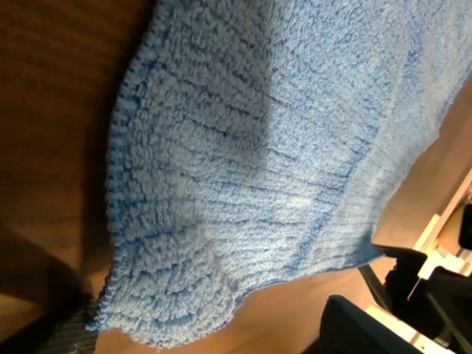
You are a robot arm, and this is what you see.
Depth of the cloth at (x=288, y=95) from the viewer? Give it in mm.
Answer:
110
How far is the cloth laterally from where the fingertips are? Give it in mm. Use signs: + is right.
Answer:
27
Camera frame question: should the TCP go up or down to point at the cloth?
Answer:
up
